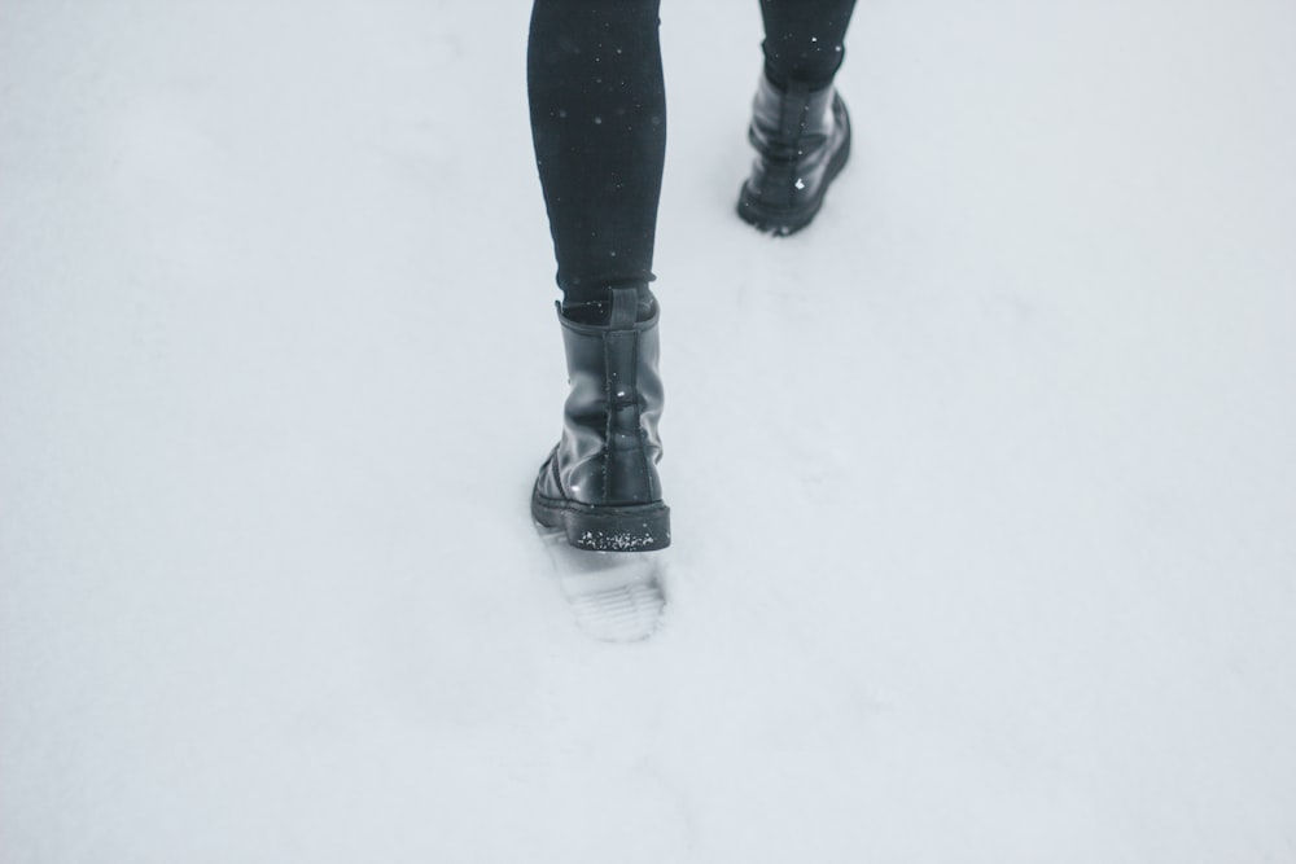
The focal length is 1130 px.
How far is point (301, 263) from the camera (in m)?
1.052
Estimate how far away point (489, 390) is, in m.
1.012
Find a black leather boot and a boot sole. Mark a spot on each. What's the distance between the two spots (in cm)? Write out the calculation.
Black leather boot: at (609, 435), depth ≈ 84.4 cm
Boot sole: at (605, 525), depth ≈ 85.2 cm
Offset in the image plane ≈ 6.7 cm
Depth offset = 85.2 − 84.4 = 0.8 cm
Straight-line distance = √(offset in the image plane² + depth offset²) = √(6.7² + 0.8²) = 6.7 cm
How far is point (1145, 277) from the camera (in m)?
1.158
